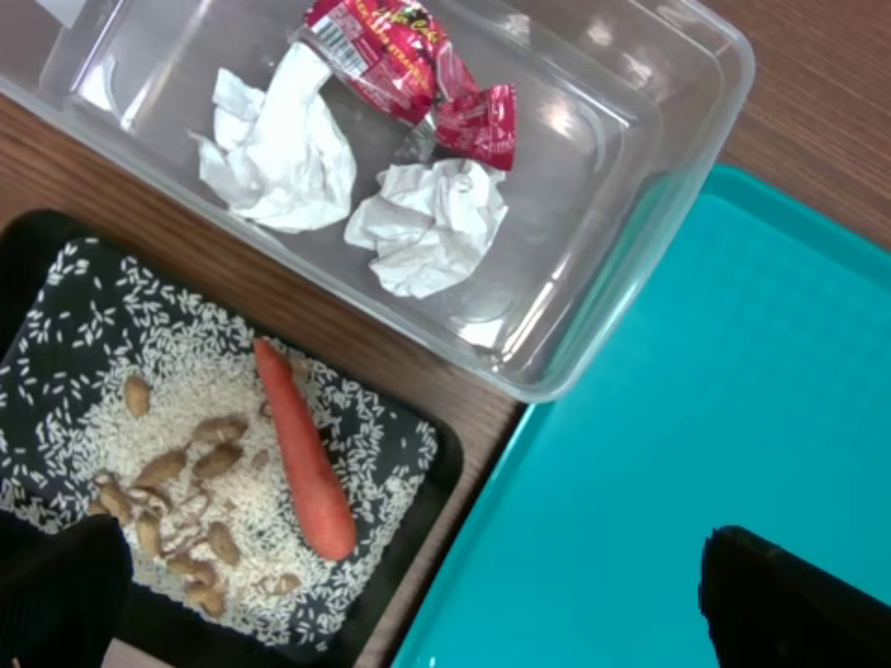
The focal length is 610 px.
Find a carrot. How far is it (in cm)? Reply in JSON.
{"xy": [318, 498], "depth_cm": 32.8}
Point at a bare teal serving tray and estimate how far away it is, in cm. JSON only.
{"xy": [784, 409], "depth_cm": 36.8}
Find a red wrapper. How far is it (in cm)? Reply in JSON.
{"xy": [385, 45], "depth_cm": 31.9}
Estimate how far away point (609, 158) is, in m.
0.356
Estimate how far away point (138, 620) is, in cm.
34.8
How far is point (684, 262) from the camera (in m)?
0.361
